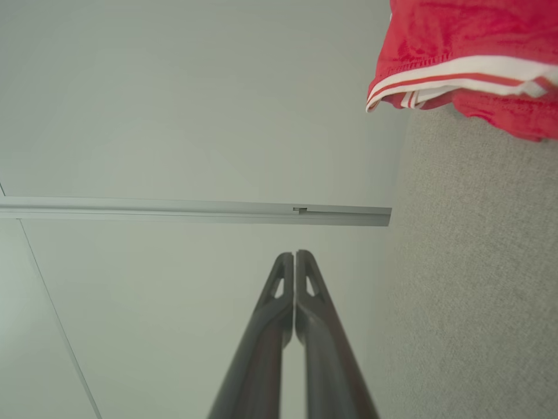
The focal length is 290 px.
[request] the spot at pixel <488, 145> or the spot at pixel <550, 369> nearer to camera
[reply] The spot at pixel <550, 369>.
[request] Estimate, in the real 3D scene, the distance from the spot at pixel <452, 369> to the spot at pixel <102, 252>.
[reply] 88.2 cm.
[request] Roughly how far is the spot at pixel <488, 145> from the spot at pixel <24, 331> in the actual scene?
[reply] 132.4 cm.
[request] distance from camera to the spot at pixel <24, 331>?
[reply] 93.3 cm.
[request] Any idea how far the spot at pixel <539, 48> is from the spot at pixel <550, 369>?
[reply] 15.6 cm.
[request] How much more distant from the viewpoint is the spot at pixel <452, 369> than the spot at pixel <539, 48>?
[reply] 9.3 cm.
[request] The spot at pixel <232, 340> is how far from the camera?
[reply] 90.0 cm.
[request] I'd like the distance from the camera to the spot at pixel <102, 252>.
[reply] 81.7 cm.
